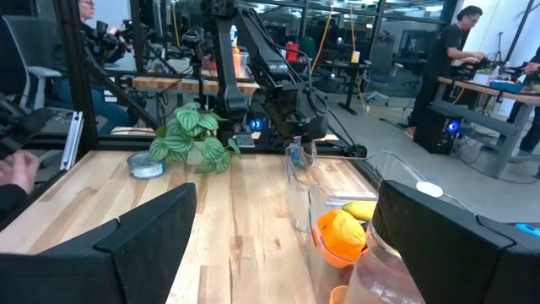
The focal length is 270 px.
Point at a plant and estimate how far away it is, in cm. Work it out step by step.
Position in the image: (190, 129)
Edges: (158, 128), (239, 149)
Apparent size = √((239 - 158)² + (149 - 128)²) = 84 px
True size ≈ 21.3 cm
Depth = focal length · true size / apparent size = 270 · 21.3 / 84 = 68.5 cm
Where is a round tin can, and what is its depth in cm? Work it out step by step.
Position in the image: (145, 170)
Edges: (127, 165), (164, 165)
Apparent size = 164 - 127 = 37 px
True size ≈ 8.4 cm
Depth = focal length · true size / apparent size = 270 · 8.4 / 37 = 61.3 cm
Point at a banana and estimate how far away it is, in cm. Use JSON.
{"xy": [360, 208], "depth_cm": 43.9}
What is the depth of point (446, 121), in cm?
308.1
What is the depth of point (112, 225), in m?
0.069
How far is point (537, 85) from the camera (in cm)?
265.6
